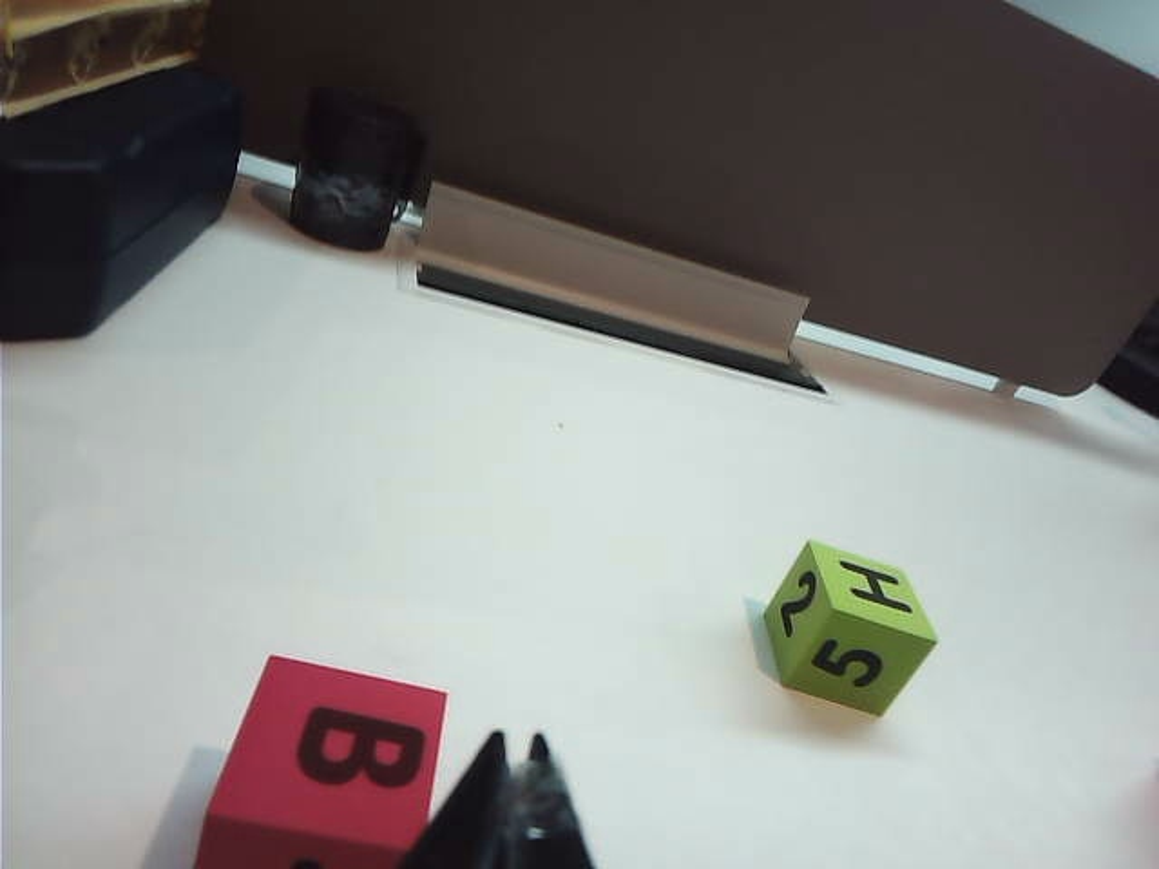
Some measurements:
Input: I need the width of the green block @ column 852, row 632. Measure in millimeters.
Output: 74 millimeters
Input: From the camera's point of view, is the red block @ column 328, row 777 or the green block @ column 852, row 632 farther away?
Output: the green block
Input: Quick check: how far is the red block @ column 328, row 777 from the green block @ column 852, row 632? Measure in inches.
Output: 9.2 inches
